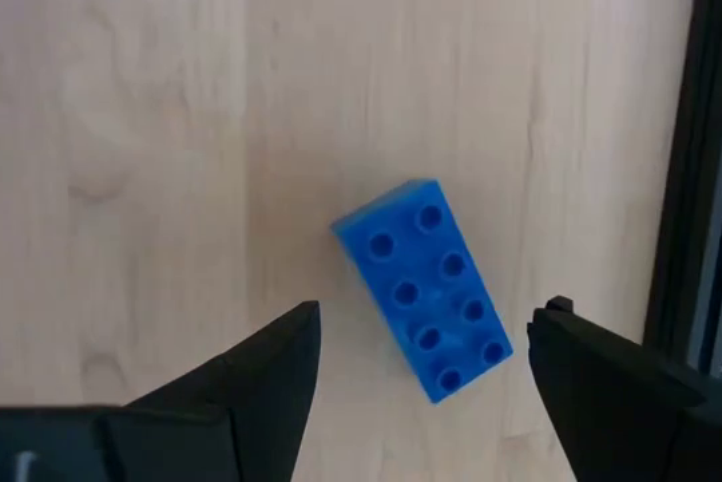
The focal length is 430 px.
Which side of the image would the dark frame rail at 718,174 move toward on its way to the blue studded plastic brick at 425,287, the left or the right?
Left.
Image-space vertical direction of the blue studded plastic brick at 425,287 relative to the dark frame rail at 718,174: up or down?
Down.
